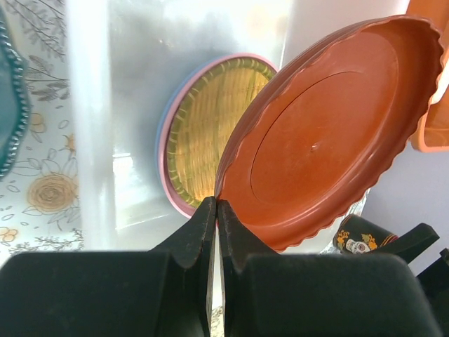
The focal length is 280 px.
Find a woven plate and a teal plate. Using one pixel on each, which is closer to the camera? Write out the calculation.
Woven plate: pixel (215, 97), depth ≈ 28.4 cm
Teal plate: pixel (15, 101), depth ≈ 19.0 cm
Compare the depths: 19.0 < 28.4
Closer to the camera: teal plate
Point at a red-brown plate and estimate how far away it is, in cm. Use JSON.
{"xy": [327, 126], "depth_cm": 17.6}
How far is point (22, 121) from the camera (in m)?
0.197
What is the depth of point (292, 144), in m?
0.170
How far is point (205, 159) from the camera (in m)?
0.313
